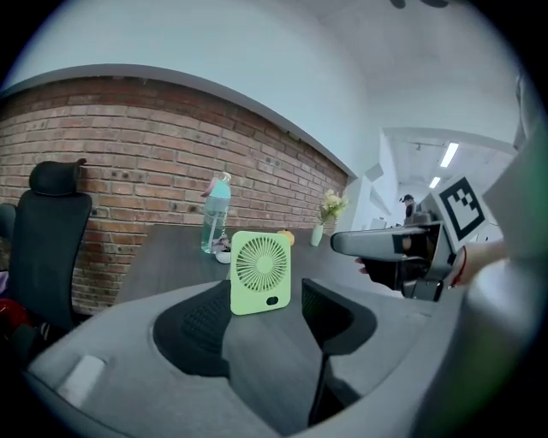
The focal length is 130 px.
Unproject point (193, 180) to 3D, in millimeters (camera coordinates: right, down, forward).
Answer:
(-381, -175, 555)

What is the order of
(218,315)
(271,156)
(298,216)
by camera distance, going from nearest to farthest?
1. (218,315)
2. (271,156)
3. (298,216)

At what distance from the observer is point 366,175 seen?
130.5 cm

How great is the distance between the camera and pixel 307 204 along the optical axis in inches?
42.78

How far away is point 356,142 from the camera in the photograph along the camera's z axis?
1.13m

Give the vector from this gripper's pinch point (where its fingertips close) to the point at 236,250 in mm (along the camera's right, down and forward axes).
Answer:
(-74, 9, 123)

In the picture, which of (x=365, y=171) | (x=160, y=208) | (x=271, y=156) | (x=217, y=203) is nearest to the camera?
(x=217, y=203)

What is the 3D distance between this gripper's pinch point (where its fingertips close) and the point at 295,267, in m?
0.36

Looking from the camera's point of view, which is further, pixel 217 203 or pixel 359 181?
pixel 359 181

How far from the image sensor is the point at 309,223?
45.89 inches

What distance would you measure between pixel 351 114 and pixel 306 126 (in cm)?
80.9

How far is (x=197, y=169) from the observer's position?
0.55m

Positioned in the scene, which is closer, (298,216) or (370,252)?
(370,252)

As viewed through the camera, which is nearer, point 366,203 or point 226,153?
point 226,153

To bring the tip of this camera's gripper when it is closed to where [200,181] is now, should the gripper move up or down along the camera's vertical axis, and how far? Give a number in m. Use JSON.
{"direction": "up", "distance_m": 0.228}

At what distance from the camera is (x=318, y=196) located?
1.15m

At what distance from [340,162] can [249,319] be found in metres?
1.27

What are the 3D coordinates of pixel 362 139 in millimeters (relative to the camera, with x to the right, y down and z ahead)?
(1081, -925, 1222)

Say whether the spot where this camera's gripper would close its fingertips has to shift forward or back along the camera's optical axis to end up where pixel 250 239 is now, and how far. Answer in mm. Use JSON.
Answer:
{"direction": "forward", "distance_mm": 138}

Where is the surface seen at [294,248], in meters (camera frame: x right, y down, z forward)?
(0.112, 0.155, 0.617)

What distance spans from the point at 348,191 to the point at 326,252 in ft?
3.59

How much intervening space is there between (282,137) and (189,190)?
0.65 m

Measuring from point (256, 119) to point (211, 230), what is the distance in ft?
2.21

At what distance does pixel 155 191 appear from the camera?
463 millimetres

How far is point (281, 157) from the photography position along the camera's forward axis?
0.81m

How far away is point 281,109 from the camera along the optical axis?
57.8 centimetres

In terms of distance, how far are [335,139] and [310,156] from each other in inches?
10.37
